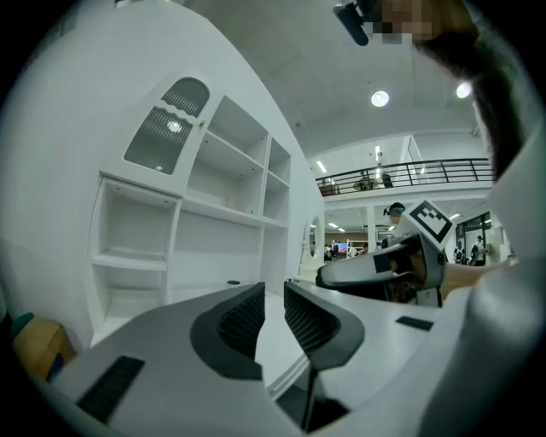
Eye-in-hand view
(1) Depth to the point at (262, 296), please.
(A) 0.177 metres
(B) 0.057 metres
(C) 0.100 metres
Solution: C
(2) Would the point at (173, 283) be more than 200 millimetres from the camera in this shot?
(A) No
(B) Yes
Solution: B
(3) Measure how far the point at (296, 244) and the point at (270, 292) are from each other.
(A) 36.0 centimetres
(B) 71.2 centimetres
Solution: B
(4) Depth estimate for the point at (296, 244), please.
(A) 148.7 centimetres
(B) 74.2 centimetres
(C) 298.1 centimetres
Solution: A
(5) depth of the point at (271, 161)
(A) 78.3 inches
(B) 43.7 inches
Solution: B
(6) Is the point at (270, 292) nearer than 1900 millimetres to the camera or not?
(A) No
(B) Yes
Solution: B
